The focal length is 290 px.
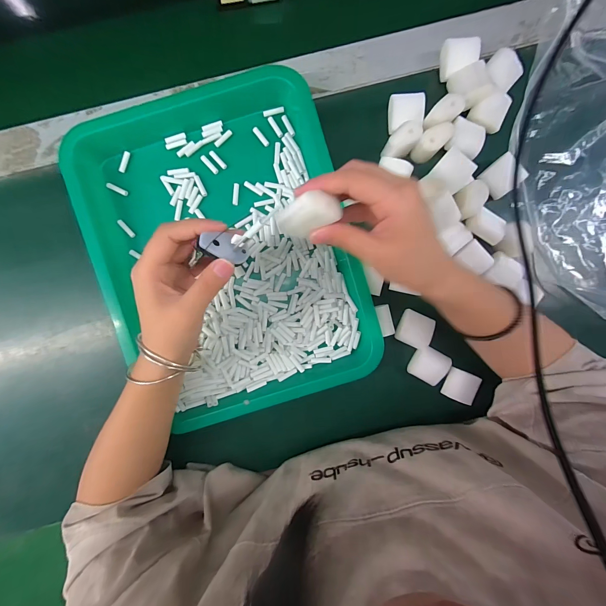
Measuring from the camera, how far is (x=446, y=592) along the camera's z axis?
0.536 feet

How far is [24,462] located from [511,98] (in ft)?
2.235

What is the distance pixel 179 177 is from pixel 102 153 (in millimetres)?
80

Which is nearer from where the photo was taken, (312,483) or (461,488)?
(461,488)

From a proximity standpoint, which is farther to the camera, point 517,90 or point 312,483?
point 517,90

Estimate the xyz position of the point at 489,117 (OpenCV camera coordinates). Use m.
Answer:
(0.201, -0.201, 0.308)

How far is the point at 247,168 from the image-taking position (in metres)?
0.315

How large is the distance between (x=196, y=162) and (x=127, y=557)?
0.368m

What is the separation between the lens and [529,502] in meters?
0.192

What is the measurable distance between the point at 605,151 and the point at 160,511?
0.591 meters

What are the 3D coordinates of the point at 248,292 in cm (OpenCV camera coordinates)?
(-6.1, -1.2, 31.8)

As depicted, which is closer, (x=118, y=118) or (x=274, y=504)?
(x=274, y=504)

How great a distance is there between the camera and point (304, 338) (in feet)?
1.025

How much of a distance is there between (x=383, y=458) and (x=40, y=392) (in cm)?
38.7

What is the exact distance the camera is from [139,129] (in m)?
0.309

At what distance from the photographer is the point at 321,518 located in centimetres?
23.0

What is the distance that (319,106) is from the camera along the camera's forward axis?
0.322 m

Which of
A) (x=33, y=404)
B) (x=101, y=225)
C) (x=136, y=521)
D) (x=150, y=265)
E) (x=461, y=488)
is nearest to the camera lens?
(x=150, y=265)

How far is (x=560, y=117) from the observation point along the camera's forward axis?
31.7 cm

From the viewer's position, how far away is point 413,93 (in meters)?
0.300

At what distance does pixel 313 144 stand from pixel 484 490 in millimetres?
343

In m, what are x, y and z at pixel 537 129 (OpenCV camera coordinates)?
(0.261, -0.193, 0.318)

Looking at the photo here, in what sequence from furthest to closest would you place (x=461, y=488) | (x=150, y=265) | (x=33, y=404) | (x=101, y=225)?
(x=33, y=404) → (x=101, y=225) → (x=461, y=488) → (x=150, y=265)
